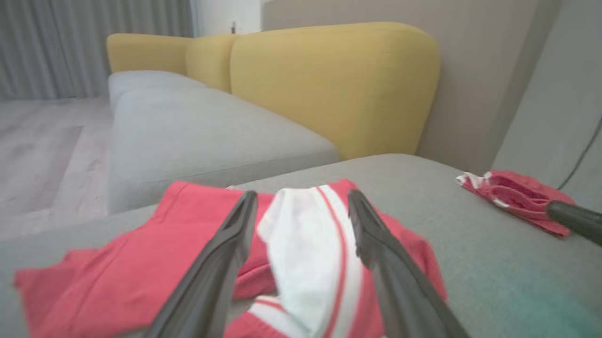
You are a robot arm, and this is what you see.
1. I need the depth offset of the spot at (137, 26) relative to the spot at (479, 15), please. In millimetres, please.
About 1943 mm.
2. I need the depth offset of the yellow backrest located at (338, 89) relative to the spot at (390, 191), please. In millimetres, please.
About 359 mm.
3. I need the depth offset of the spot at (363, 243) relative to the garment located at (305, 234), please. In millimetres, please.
About -67 mm.
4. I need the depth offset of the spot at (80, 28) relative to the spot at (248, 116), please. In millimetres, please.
About 1518 mm.
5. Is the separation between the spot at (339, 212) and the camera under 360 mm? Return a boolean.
True
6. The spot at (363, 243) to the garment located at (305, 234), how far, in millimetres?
About 71 mm.
